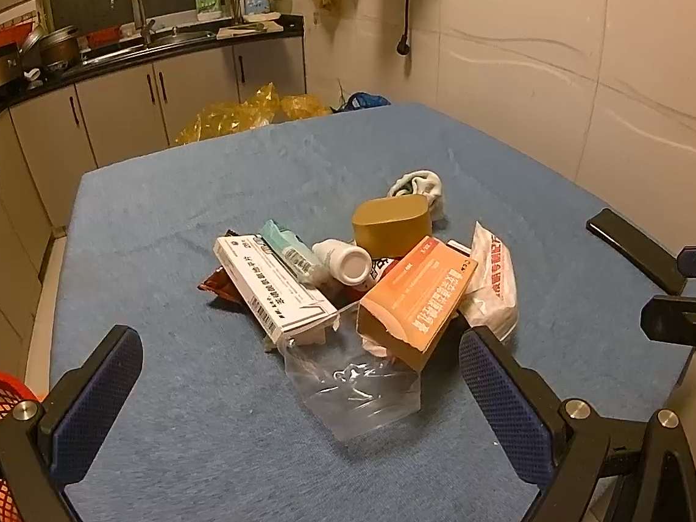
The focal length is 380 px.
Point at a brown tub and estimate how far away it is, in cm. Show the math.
Location: (392, 226)
Edges: (352, 232), (431, 220)
Span in pixels = sqrt((431 - 352)**2 + (232 - 220)**2) = 80 px
True span ~ 6.6 cm
Depth = focal length * true span / span in pixels = 380 * 6.6 / 80 = 31.4 cm
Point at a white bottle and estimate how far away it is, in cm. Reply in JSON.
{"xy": [343, 262], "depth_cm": 27.9}
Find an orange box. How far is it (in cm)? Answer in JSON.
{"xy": [416, 302], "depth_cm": 20.9}
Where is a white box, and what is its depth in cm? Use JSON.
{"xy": [273, 293], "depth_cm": 27.9}
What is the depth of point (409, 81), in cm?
99.4
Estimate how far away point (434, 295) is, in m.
0.22
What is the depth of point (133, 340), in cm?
10.0
